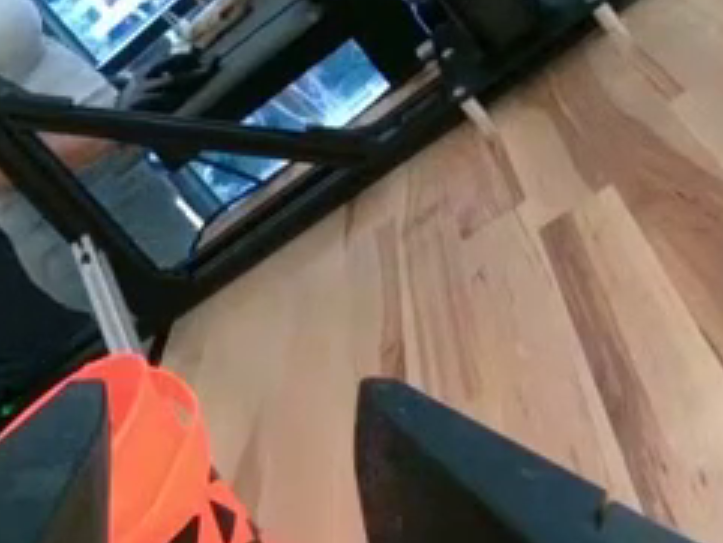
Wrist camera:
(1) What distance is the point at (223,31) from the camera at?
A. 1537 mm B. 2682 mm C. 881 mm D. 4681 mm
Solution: A
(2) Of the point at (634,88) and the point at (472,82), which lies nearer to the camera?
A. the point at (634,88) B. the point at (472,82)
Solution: A
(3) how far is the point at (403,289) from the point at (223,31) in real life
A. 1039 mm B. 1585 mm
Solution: A
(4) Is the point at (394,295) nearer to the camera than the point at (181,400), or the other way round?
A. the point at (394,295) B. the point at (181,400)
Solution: B
